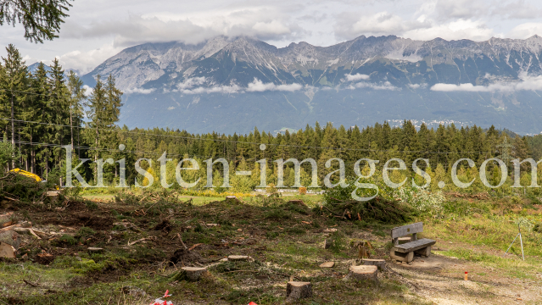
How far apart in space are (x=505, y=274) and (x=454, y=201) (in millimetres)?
18104

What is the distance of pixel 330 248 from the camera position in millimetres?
12672

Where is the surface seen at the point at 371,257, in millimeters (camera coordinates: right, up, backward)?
(2878, -3000, -11425)

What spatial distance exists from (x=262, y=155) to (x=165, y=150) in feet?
57.4

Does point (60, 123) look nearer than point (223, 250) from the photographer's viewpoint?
No

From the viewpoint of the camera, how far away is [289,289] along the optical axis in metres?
6.97

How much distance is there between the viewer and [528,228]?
55.6 ft

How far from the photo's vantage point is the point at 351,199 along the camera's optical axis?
62.2ft

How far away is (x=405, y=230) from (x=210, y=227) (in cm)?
678

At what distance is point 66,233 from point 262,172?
48.5 m

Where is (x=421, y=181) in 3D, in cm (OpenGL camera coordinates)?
(1159, -227, -3069)

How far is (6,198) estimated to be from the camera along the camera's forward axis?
1375 cm

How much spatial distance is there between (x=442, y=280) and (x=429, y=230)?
8.22m

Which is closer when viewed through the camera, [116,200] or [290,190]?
[116,200]

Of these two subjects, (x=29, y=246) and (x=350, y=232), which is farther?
(x=350, y=232)

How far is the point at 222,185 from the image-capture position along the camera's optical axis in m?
45.8

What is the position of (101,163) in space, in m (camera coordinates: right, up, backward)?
(-20.97, -1.45, -53.81)

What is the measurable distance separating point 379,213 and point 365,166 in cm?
656

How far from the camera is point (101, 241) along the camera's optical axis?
37.8 feet

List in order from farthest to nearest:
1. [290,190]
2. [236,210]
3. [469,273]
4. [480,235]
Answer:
[290,190], [236,210], [480,235], [469,273]

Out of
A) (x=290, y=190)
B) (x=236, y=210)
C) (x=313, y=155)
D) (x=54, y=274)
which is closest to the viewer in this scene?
(x=54, y=274)

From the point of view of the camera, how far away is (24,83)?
56.3 m

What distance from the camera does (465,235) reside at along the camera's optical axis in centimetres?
1638
